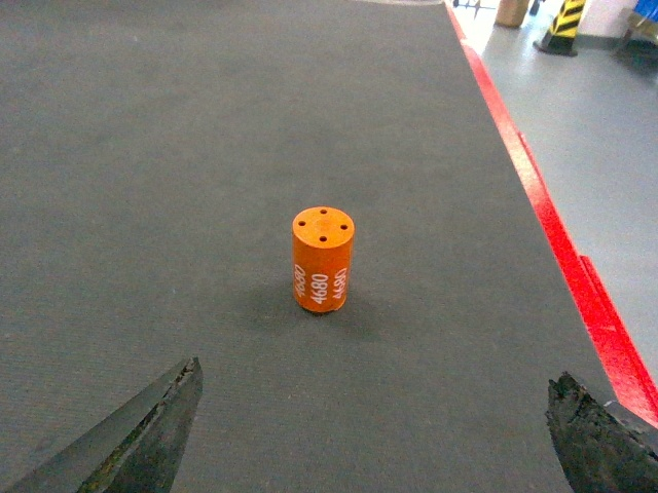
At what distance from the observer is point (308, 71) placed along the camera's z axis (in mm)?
732

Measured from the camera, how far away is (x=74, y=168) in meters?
0.47

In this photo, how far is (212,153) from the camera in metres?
0.52

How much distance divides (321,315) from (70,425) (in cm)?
18.6

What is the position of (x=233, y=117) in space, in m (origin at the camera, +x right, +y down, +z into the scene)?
(-0.146, -0.197, 0.589)

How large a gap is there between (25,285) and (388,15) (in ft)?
3.29

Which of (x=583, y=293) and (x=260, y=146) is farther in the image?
(x=260, y=146)

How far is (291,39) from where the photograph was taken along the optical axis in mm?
849

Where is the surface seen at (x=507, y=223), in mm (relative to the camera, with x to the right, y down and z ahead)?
(189, -35, 454)

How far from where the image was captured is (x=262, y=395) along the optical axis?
0.940 feet

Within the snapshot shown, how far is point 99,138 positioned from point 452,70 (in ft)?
2.05

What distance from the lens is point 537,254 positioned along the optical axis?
417 millimetres

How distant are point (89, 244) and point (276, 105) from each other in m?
0.36

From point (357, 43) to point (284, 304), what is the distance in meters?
0.71

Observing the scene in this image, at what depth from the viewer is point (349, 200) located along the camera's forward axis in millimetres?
461

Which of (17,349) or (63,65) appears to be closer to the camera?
(17,349)

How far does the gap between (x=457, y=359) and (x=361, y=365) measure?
7.5 cm

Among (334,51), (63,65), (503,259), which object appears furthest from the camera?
(334,51)

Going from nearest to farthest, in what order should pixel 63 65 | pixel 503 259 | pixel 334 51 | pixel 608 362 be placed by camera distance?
pixel 608 362
pixel 503 259
pixel 63 65
pixel 334 51

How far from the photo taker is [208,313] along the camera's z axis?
1.096 ft

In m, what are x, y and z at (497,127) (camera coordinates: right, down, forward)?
(0.246, -0.194, 0.625)

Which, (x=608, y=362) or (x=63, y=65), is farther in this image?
(x=63, y=65)

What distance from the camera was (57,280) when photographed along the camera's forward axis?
348 mm
